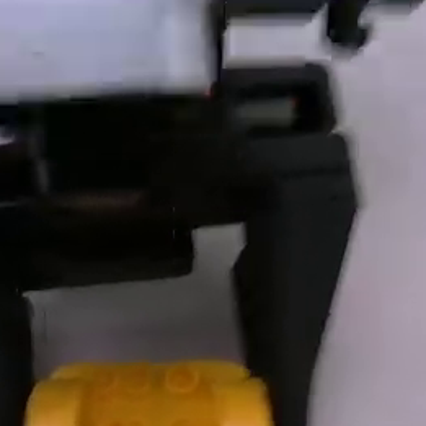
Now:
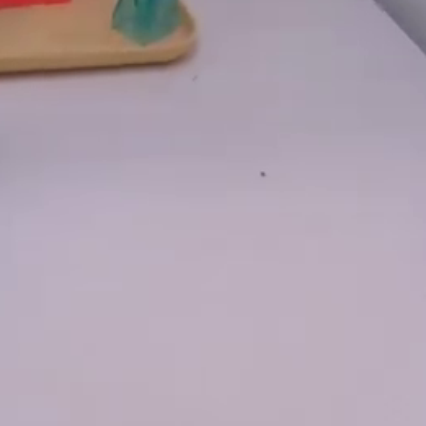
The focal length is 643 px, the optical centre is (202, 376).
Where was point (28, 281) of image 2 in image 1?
hidden
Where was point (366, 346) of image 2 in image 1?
out of view
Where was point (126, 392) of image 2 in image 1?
[413, 300]
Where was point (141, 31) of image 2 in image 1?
out of view
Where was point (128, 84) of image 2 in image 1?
out of view
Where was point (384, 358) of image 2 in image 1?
out of view
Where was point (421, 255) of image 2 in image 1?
out of view
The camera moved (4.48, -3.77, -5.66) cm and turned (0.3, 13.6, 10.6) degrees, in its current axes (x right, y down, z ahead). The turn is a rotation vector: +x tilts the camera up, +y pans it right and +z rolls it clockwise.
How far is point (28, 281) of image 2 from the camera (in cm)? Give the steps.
Match in image 1: hidden, so can't triangulate
Depth by eye ≈ 30.3 cm
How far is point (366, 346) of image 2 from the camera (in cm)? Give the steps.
Match in image 1: out of view, so can't triangulate
Depth by eye ≈ 30.3 cm
